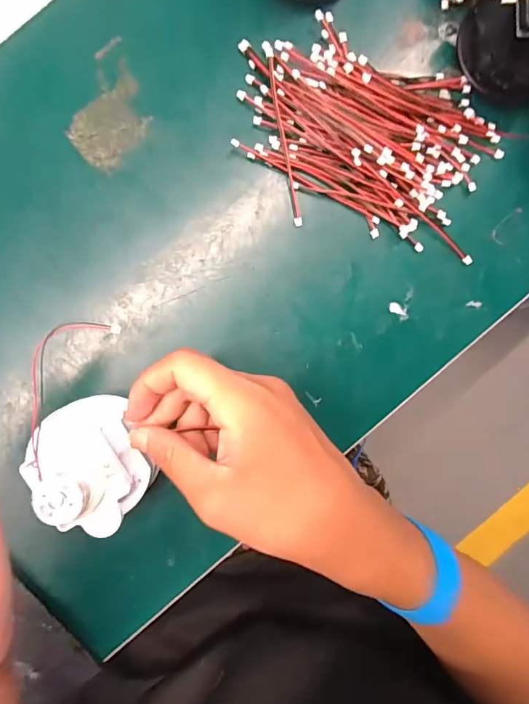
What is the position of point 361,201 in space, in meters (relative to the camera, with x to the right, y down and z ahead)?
(0.063, -0.099, 0.286)

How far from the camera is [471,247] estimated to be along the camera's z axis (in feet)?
0.976

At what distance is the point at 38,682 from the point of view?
0.289 metres

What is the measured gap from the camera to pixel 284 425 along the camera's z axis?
19.9 cm

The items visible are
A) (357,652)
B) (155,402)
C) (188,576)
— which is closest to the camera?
(155,402)

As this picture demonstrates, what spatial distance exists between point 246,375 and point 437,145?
0.206 meters

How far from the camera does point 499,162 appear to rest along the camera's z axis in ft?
0.959

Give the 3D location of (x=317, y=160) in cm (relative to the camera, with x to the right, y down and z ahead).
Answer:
(3.4, -12.3, 28.0)

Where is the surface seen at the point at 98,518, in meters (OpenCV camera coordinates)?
(-0.088, 0.088, 0.232)

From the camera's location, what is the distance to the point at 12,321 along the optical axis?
0.288 metres

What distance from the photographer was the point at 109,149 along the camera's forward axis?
0.911 feet

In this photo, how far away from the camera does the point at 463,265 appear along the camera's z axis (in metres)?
0.296

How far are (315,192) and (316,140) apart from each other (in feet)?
0.104

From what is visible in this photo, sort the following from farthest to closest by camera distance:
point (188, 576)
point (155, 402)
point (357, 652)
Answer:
1. point (188, 576)
2. point (357, 652)
3. point (155, 402)

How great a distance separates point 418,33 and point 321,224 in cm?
13.9

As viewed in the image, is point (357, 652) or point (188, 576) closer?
point (357, 652)

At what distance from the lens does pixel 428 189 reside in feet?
0.926

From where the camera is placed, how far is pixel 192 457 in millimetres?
215

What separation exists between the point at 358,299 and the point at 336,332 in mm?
26

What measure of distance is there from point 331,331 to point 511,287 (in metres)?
0.127

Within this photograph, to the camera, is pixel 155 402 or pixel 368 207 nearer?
pixel 155 402

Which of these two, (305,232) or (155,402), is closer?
(155,402)

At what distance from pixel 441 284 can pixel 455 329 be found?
0.033 m
